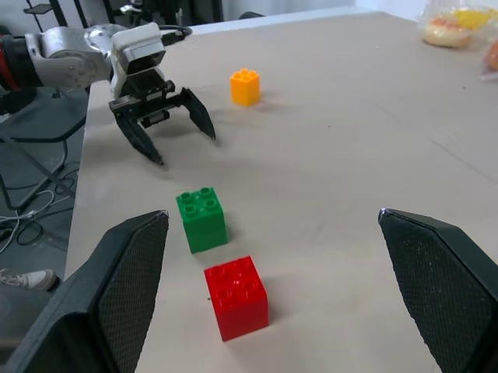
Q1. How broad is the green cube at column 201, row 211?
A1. 2.9 centimeters

